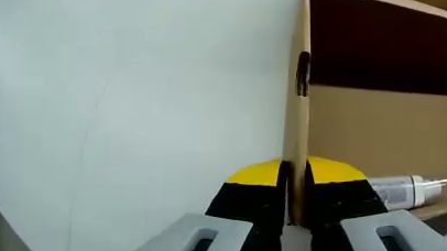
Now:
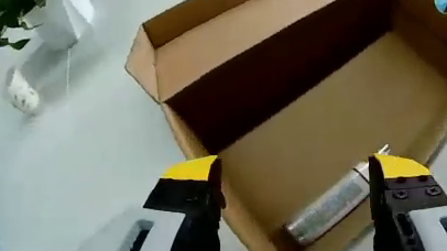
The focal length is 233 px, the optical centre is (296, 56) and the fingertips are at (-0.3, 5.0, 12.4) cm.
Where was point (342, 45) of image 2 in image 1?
out of view
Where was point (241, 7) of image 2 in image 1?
out of view
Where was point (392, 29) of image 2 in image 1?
out of view
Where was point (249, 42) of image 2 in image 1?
[393, 2]
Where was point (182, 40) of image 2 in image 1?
out of view
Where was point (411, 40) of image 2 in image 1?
out of view
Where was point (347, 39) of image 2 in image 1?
out of view
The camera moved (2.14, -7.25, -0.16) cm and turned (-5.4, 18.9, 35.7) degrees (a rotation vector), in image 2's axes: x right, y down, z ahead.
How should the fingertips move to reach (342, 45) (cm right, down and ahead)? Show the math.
Match in image 1: out of view, so can't triangulate
Depth: about 27.7 cm
Right of the camera = (x - centre x) * depth / focal length = (342 - 296) * 27.7 / 233 = 5.5 cm
Down from the camera = (y - centre y) * depth / focal length = (45 - 56) * 27.7 / 233 = -1.3 cm
From the fingertips = (right, down, depth) - fingertips = (5.5, -1.3, 27.7) - (-0.3, 5.0, 12.4) = (5.8, -6.3, 15.3) cm
Would the fingertips close on that exact spot? no
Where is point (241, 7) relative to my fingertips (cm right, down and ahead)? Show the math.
Match in image 1: out of view, so can't triangulate
Depth: about 30.9 cm
Right of the camera: about -7.6 cm
Down from the camera: about -6.7 cm
From the fingertips = (right, down, depth) - fingertips = (-7.6, -6.7, 30.9) - (-0.3, 5.0, 12.4) = (-7.3, -11.7, 18.5) cm
Would the fingertips close on that exact spot? no
